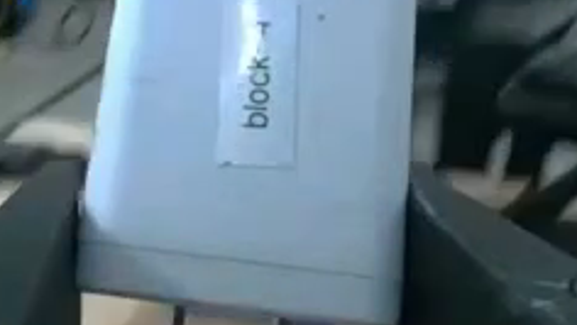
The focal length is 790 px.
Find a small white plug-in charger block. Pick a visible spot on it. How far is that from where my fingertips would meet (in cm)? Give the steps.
Where the fingertips would meet: at (259, 199), depth ≈ 11.0 cm
Small white plug-in charger block: at (248, 133), depth ≈ 9.1 cm
Ahead = object depth − fingertip depth = 9.1 − 11.0 = -1.9 cm
Right of the fingertips ≈ -0.3 cm
Down from the fingertips ≈ -1.1 cm
Distance = √(ahead² + right² + down²) = √((-1.9)² + (-0.3)² + (-1.1)²) = 2.2 cm
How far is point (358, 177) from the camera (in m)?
0.09
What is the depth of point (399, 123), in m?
0.09
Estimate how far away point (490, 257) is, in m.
0.08
